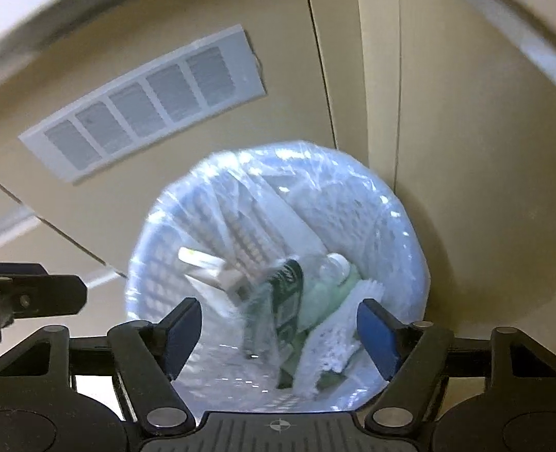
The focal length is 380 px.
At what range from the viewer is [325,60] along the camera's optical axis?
0.342 meters

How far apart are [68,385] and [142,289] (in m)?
0.274

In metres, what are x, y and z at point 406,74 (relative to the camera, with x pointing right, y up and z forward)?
(0.101, 0.118, 0.272)

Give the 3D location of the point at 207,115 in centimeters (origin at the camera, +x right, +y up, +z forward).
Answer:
(-6.8, 10.6, 35.5)

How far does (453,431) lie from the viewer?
5.2cm

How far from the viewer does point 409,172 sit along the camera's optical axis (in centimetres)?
35.2

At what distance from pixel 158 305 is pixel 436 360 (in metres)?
0.298

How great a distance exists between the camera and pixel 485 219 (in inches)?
8.94

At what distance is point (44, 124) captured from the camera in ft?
0.962

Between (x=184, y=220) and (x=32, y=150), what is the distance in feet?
0.553

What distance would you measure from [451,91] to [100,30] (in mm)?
256

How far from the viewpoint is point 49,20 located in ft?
0.713

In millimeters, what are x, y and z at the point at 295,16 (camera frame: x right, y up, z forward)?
(16, 178, 292)

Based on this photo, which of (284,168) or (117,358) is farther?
(284,168)

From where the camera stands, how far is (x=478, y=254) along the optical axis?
25.4cm

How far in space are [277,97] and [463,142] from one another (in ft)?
0.658

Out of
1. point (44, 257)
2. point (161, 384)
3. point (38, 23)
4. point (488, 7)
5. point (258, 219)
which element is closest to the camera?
point (161, 384)

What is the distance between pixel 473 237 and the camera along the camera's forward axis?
257mm

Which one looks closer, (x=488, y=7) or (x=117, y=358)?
(x=117, y=358)

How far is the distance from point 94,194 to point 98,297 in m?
0.253

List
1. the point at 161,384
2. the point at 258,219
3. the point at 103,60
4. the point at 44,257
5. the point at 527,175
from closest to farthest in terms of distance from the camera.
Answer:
the point at 161,384 → the point at 527,175 → the point at 103,60 → the point at 258,219 → the point at 44,257

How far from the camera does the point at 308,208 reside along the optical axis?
351mm

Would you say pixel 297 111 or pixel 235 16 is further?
pixel 297 111
